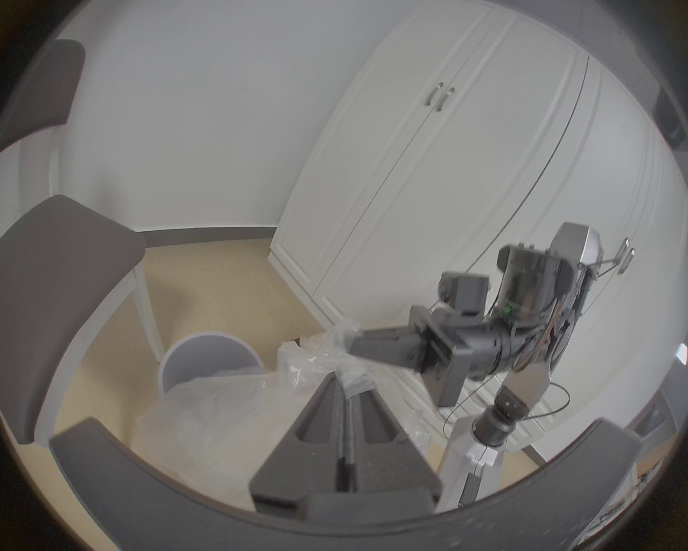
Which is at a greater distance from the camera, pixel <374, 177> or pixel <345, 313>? pixel <345, 313>
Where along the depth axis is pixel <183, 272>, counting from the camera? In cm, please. 66.3 cm
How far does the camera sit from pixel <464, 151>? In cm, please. 43.6 cm
